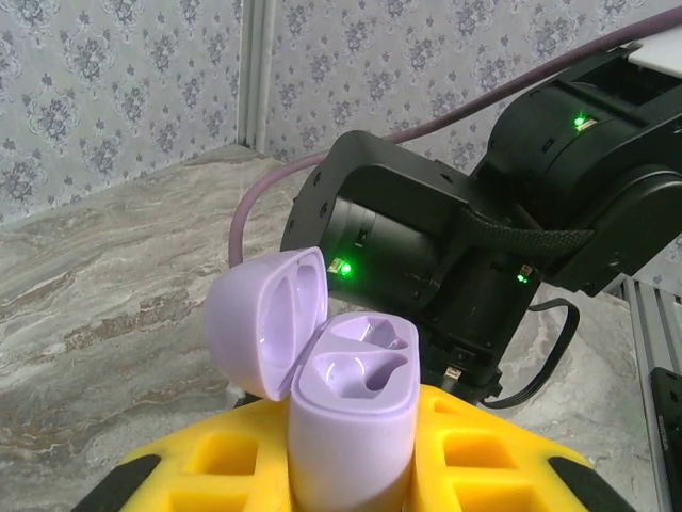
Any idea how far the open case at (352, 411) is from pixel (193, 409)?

32.8 cm.

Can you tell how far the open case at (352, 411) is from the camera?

5.8 cm.

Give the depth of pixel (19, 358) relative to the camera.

34.9 cm.

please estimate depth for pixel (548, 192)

16.4 cm.

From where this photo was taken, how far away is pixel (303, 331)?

8.3 cm.

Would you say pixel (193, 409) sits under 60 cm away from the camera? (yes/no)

Yes.

